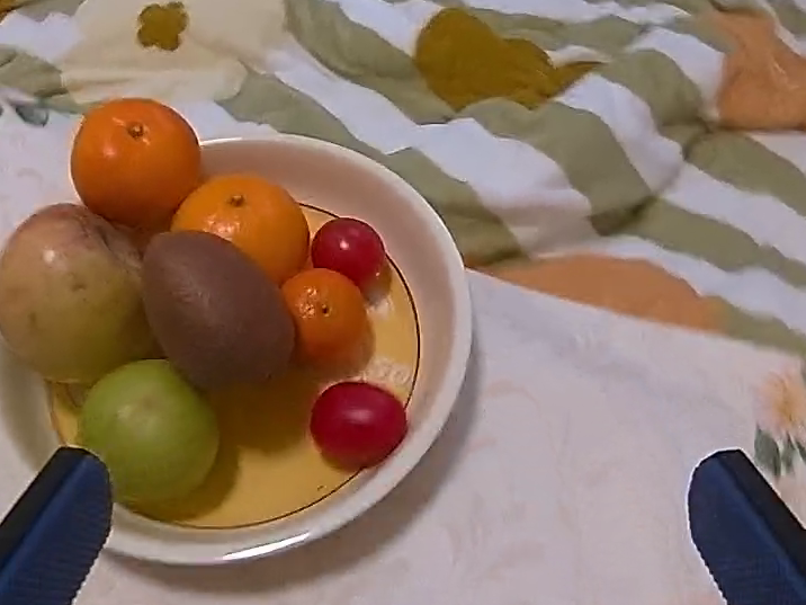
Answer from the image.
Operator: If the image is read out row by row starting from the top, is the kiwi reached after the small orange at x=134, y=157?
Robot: yes
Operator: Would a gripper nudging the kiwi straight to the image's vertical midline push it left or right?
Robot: right
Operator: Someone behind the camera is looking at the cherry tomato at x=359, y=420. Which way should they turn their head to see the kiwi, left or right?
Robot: left
